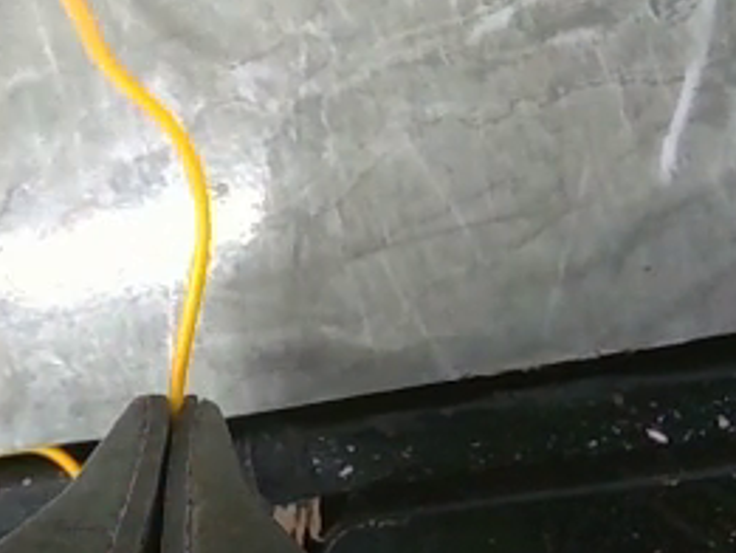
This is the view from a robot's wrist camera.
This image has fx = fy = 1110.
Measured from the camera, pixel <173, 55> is 15.2 centimetres away.
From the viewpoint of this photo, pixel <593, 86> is 14.9 centimetres away.
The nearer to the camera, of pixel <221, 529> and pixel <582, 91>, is pixel <221, 529>.
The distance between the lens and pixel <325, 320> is 16.2 centimetres.
